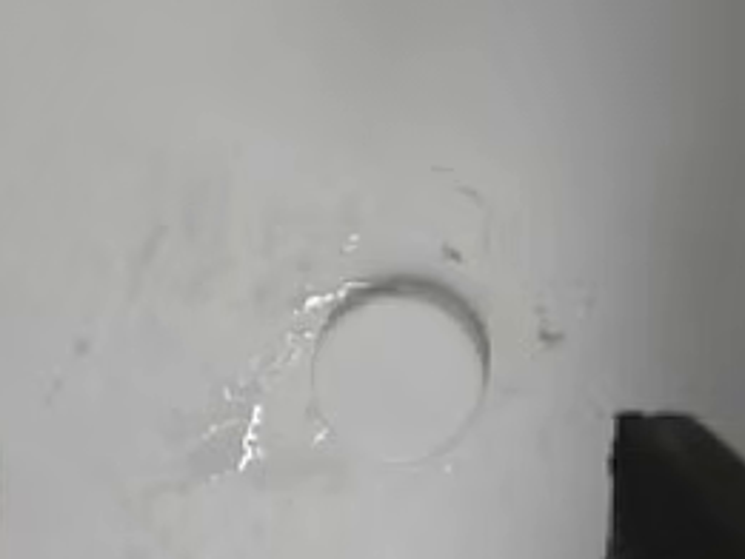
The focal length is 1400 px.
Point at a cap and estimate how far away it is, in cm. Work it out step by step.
Location: (403, 372)
Opposite edges: (399, 272), (399, 463)
Size in pixels = 463 - 272 = 191 px
Physical size ≈ 4.4 cm
Depth = focal length * physical size / size in pixels = 1400 * 4.4 / 191 = 32.3 cm
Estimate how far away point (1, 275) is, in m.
0.33
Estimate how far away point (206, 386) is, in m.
0.33
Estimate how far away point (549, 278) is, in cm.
31.3
